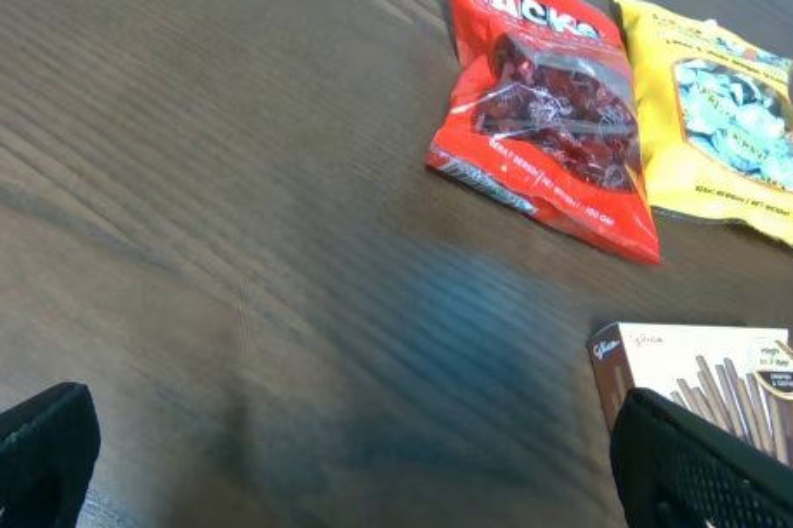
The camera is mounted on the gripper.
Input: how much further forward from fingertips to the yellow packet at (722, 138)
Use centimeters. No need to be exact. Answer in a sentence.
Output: To be level with the yellow packet at (722, 138), the gripper must still advance 19 cm.
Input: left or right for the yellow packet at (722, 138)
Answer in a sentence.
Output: The side of the gripper that the yellow packet at (722, 138) is on is the right.
